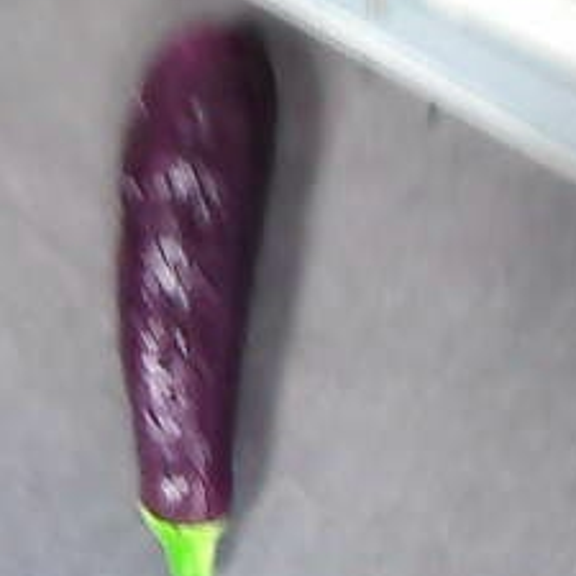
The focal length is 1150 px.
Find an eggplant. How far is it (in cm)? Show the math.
Location: (195, 295)
Endpoints: (151, 531), (214, 23)
Size in pixels = √((214 − 151)² + (531 − 23)²) = 512 px
Physical size ≈ 14.9 cm
Distance from the camera = focal length × physical size / size in pixels = 1150 × 14.9 / 512 = 33.5 cm
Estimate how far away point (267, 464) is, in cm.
35.5
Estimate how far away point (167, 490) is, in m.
0.33
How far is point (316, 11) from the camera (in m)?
0.32
